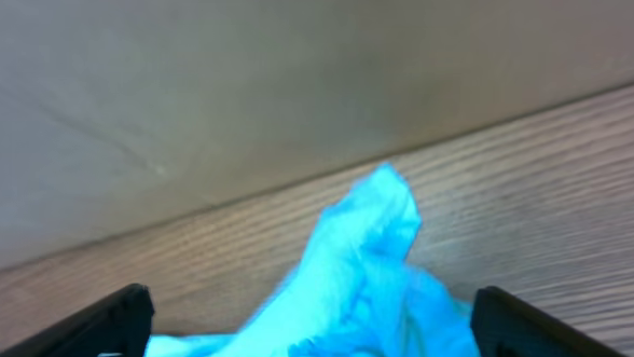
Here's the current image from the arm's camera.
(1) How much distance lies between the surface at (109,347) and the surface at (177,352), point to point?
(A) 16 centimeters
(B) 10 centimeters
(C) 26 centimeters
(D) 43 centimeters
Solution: (C)
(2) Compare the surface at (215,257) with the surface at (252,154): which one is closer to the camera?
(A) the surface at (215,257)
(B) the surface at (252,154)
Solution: (B)
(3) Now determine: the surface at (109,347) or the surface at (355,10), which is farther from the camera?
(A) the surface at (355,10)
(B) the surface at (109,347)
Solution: (A)
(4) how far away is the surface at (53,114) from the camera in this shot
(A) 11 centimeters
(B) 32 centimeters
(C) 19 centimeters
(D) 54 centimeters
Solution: (C)
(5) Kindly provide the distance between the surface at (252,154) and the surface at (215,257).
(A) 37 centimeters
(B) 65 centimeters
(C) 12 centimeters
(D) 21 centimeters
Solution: (C)
